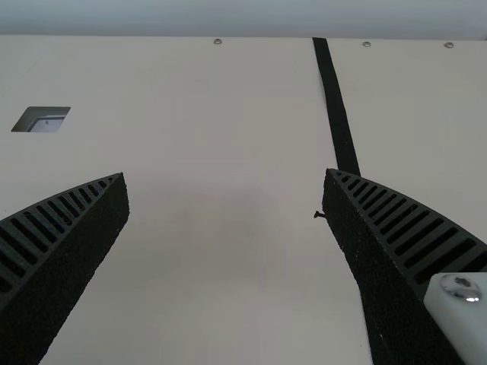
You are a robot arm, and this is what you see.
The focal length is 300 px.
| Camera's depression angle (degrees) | 53° |
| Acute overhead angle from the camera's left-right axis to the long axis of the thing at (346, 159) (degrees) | 88° |
